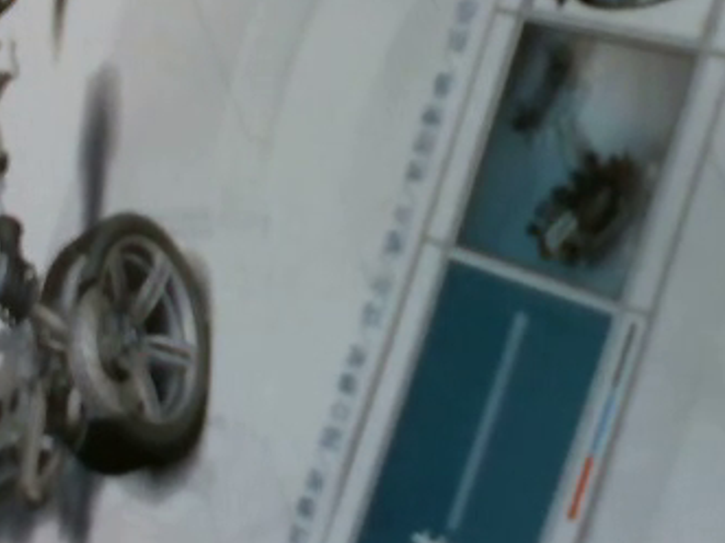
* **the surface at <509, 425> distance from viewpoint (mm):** 137
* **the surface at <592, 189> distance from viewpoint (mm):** 135
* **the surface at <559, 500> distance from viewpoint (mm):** 132
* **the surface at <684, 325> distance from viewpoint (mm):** 126
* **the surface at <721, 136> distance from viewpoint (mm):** 127
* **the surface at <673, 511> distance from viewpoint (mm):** 125
